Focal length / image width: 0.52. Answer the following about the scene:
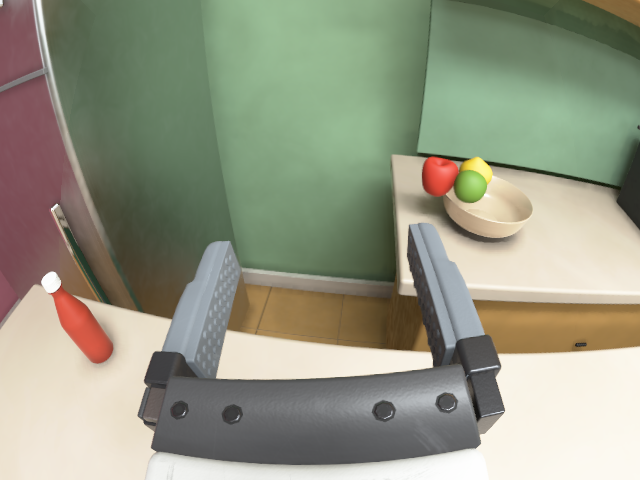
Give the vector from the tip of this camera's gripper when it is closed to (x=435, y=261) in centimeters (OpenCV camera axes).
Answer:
(3.8, 0.4, -2.7)

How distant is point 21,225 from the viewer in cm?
67.5

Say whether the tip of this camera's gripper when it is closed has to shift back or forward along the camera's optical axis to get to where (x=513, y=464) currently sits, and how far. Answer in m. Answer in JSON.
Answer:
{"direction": "forward", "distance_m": 0.194}

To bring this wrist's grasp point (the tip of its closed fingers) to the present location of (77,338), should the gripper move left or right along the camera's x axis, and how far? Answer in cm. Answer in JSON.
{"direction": "left", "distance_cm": 37.4}

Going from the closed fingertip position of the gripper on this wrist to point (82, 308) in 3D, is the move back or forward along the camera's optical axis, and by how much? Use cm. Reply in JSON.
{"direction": "forward", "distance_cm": 27.5}

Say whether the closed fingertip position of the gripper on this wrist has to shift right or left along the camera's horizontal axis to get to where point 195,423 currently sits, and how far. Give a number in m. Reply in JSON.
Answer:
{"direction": "left", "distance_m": 0.027}

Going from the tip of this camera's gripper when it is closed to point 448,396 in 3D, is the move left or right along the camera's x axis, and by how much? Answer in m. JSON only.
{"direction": "right", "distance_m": 0.026}

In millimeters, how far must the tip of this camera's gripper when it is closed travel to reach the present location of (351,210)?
1460

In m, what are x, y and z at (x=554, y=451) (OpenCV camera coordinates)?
(0.337, 0.304, 0.324)

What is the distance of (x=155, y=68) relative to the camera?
72.5cm

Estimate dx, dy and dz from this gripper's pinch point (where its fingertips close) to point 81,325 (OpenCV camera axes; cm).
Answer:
(-35.8, 12.5, 26.7)

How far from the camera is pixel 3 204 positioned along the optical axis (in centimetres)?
63.6

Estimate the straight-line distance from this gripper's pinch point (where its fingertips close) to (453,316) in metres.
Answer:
0.061

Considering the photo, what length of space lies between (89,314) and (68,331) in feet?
0.148

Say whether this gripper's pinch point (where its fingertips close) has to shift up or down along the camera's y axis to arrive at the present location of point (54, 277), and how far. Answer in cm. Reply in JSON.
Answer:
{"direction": "down", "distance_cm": 4.9}

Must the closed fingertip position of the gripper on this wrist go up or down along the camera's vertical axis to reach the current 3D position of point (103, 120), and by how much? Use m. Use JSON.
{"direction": "up", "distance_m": 0.263}

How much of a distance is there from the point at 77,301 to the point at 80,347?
0.270 ft

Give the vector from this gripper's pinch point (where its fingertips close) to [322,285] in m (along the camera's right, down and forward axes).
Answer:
(0.014, 0.248, 1.694)

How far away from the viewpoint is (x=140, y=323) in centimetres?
52.4

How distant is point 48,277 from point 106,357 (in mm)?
174
